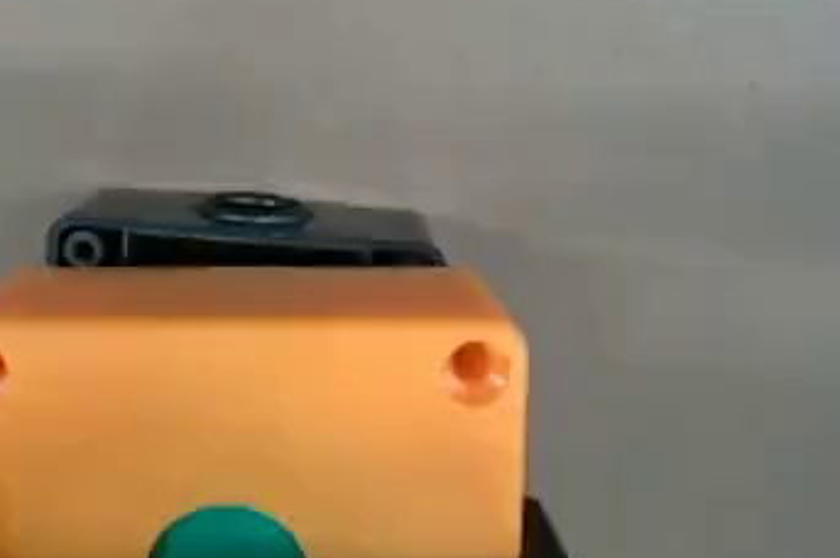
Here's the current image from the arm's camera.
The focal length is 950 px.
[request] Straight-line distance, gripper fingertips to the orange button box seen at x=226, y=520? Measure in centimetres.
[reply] 3.3
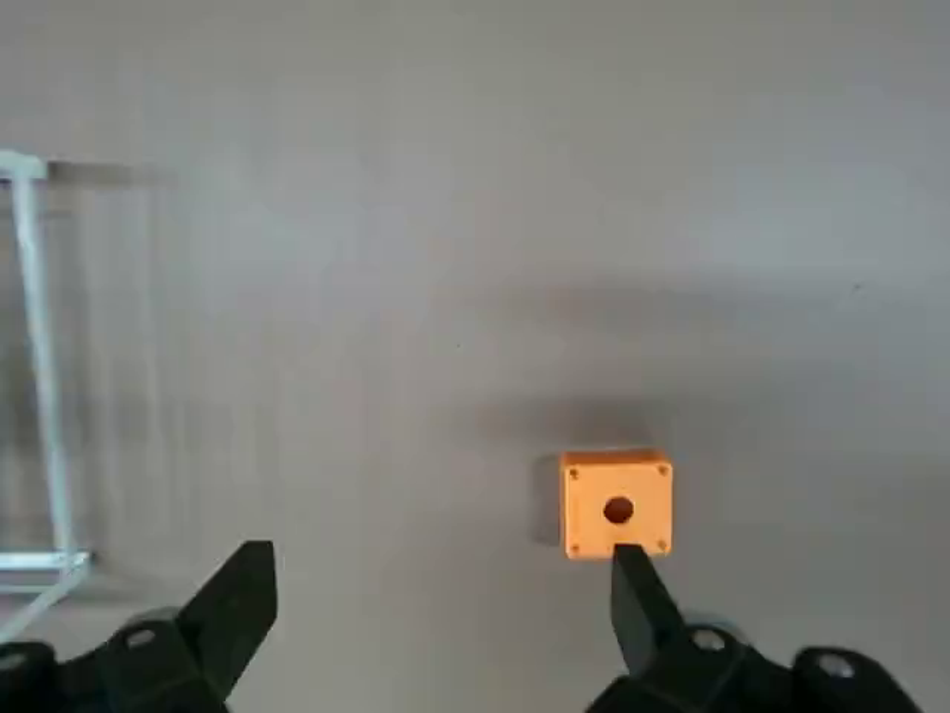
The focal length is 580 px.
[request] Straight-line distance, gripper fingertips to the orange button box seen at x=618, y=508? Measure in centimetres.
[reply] 29.0
